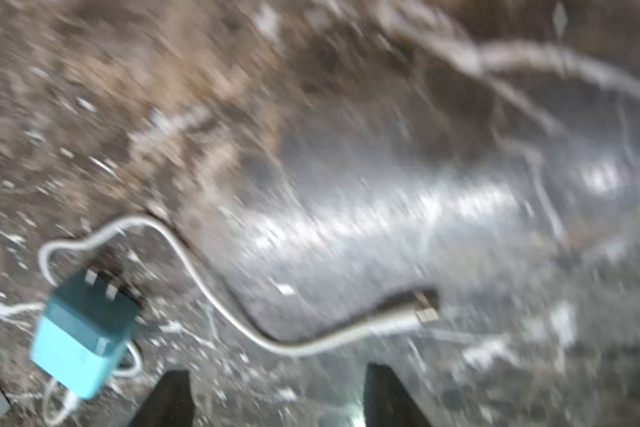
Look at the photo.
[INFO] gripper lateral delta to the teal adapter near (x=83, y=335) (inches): left 4
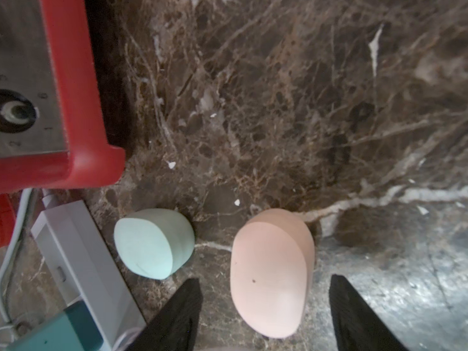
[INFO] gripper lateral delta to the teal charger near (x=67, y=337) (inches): left 6
